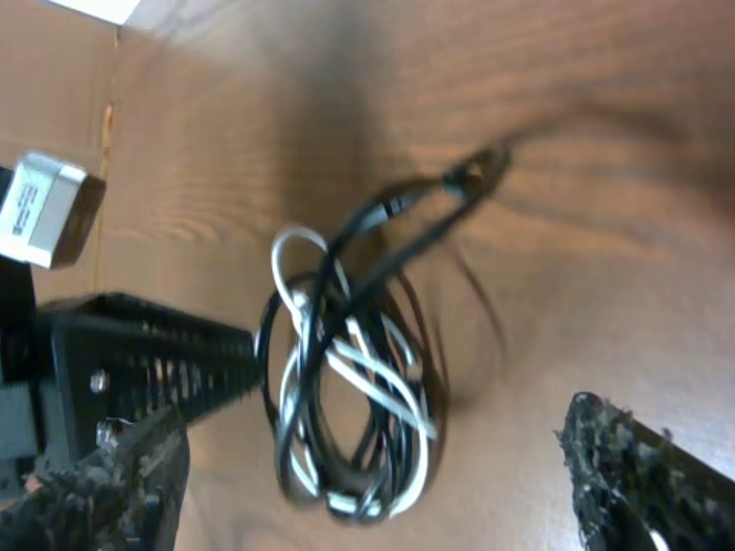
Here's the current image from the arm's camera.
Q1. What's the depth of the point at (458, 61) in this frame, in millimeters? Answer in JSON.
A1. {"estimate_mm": 223}

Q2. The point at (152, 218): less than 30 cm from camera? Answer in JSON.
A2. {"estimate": false}

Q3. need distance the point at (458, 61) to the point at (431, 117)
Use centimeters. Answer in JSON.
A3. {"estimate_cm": 2.7}

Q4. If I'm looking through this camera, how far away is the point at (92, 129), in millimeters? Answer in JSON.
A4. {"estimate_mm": 806}

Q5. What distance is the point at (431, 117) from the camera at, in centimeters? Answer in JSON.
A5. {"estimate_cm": 23.4}

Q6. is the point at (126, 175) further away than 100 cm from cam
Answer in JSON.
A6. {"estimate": false}

